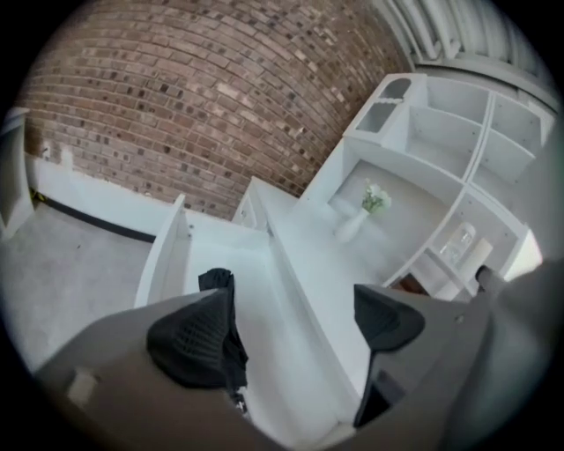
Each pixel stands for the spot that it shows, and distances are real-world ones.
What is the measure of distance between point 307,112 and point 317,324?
0.949 m

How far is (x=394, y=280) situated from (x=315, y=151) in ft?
2.796

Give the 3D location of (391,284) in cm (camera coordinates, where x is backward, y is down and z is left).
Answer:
(-37.1, 21.8, -37.5)

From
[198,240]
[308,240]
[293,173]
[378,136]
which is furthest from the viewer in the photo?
[293,173]

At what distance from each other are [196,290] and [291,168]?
2.747ft

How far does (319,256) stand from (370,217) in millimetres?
583

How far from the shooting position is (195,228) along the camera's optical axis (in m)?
0.302

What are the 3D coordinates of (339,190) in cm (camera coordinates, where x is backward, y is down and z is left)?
(-96.7, -25.5, -41.8)

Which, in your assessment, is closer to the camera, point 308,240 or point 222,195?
point 308,240

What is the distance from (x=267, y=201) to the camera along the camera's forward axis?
1.684ft

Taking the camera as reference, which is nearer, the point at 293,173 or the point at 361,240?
the point at 361,240

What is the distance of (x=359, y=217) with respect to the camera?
58.4cm

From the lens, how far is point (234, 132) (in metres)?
0.598

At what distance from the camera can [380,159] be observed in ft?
2.011

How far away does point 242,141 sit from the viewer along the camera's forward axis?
64.3 cm

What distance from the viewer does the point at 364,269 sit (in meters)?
0.531

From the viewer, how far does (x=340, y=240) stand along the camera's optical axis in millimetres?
626

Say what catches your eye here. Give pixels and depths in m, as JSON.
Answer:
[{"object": "open drawer", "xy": [163, 255], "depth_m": 0.184}]
